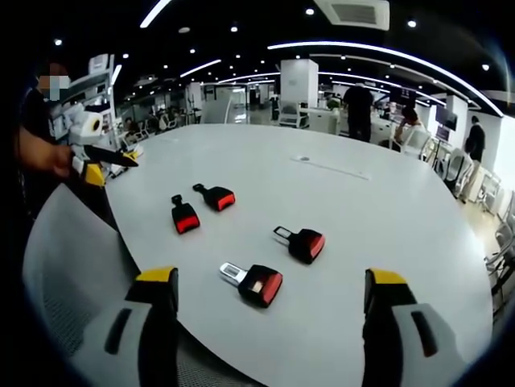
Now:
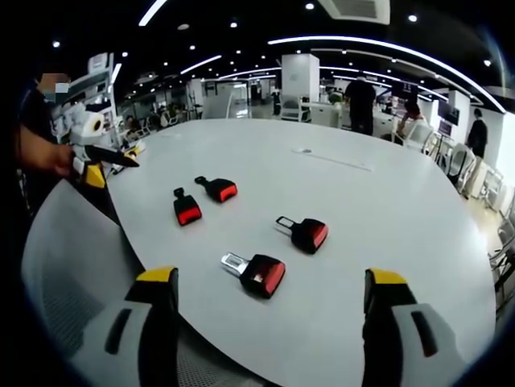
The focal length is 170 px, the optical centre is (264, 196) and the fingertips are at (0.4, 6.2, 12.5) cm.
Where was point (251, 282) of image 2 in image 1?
[249, 292]
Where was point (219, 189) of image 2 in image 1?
[217, 197]
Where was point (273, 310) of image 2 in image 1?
[271, 319]
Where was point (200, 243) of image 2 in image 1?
[199, 251]
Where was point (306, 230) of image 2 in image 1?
[304, 241]
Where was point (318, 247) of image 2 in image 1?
[314, 258]
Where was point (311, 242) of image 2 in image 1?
[308, 252]
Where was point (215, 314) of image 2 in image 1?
[213, 322]
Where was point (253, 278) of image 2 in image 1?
[251, 288]
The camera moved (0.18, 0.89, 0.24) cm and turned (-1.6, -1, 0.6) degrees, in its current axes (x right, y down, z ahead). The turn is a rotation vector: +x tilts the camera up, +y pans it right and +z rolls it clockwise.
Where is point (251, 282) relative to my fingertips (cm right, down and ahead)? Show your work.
Same point in image 1: (249, 292)
Lens distortion: too large to triangulate
Depth by eye ≈ 19.0 cm
Right of the camera ≈ -1.6 cm
Down from the camera ≈ 10.6 cm
Offset = (right, down, depth) - fingertips = (-1.6, 10.6, 19.0) - (0.4, 6.2, 12.5) = (-2.0, 4.4, 6.5) cm
Between the fingers? no
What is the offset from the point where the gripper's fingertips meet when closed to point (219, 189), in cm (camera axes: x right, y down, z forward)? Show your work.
Same point in image 1: (217, 197)
Lens distortion: small
Corrected for the turn = (217, 197) rotated by (1.6, 1, -0.6) degrees = (220, 193)
Disparity in y = 193 - 189 = 4 px, too small to triangulate
Depth by eye ≈ 35.6 cm
Right of the camera ≈ -9.6 cm
Down from the camera ≈ -1.6 cm
Offset = (right, down, depth) - fingertips = (-9.6, -1.6, 35.6) - (0.4, 6.2, 12.5) = (-10.0, -7.8, 23.1) cm
Between the fingers? no
